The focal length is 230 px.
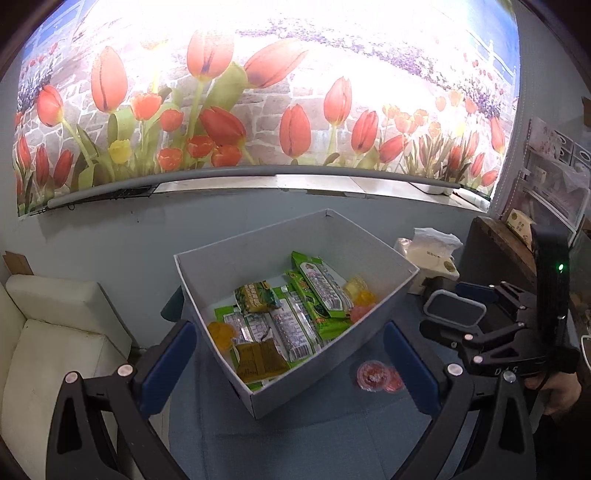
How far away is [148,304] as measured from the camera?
60.1 cm

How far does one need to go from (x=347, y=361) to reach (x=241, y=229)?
353 mm

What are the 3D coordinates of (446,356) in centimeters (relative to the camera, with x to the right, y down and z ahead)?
(27.4, 18.0, 30.6)

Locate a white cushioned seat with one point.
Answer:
[47,332]

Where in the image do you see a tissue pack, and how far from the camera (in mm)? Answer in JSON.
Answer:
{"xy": [430, 254], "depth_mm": 399}

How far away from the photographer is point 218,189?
43.9 centimetres

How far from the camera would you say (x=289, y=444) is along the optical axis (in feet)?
0.667

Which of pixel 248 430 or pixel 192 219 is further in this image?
pixel 192 219

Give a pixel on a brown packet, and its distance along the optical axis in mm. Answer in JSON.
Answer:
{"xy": [260, 359], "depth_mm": 267}

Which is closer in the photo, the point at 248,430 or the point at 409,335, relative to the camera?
the point at 409,335

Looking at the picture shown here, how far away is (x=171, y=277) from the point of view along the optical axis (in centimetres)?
55.0

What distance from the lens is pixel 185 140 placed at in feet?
1.087

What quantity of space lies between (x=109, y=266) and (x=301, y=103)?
63.3 cm

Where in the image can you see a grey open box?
(376, 306)

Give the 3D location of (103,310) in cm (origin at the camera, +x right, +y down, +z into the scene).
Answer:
(-60.5, 17.7, 52.6)

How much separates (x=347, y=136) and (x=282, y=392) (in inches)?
17.30

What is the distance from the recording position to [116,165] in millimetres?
310

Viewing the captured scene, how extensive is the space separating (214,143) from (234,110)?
70 millimetres

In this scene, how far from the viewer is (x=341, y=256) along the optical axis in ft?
1.423

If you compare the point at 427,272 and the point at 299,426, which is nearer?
the point at 299,426

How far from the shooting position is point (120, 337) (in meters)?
0.617

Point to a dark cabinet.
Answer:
(495, 250)
